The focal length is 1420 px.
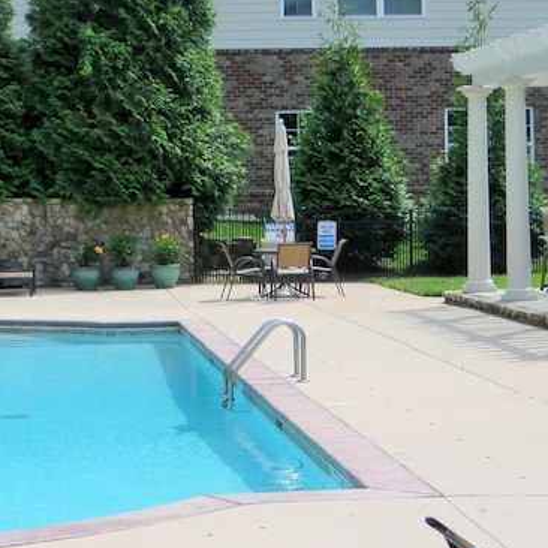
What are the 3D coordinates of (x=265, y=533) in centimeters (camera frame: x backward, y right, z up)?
(-655, -4, -120)

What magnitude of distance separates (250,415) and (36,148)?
13199 millimetres

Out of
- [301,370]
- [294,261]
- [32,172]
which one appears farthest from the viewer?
[32,172]

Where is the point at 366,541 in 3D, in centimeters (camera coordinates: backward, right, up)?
(-633, 41, -119)

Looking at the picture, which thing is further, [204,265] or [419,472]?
[204,265]

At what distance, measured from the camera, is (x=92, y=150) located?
76.6 ft

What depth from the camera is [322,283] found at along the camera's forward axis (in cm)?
2315

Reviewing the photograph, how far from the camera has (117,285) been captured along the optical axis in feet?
76.1

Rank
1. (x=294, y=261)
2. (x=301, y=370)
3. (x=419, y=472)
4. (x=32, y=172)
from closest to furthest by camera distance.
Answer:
(x=419, y=472) → (x=301, y=370) → (x=294, y=261) → (x=32, y=172)

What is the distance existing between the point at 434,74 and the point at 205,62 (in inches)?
220

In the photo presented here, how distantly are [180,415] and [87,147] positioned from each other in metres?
11.8

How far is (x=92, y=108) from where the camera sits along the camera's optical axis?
23391mm

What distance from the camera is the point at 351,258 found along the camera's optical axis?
24.7 m

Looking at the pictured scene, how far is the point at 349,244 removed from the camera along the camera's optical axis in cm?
2452

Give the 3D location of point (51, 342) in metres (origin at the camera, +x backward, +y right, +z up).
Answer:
(-17.19, -2.69, -0.82)

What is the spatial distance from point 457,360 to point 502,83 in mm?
5549

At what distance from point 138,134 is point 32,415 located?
11.4 m

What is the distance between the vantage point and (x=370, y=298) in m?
20.1

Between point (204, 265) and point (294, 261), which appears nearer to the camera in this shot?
point (294, 261)

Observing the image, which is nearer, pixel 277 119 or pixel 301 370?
pixel 301 370

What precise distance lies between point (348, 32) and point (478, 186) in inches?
352

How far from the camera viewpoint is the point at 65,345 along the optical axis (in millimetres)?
16989

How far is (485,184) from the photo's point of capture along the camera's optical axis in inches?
730
